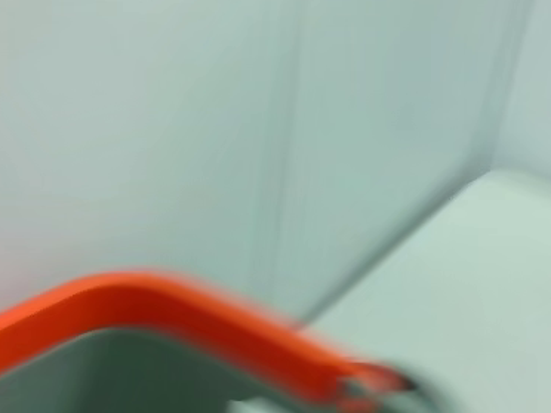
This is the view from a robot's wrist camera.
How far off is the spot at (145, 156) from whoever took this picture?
about 17.0 inches
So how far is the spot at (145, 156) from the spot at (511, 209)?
about 18.8 inches
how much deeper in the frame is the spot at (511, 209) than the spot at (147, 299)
about 17.4 inches
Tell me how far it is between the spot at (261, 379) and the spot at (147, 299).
about 2.4 inches
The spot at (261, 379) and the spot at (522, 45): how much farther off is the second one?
about 17.7 inches
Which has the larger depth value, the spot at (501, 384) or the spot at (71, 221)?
the spot at (501, 384)
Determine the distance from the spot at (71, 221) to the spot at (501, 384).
about 14.0 inches
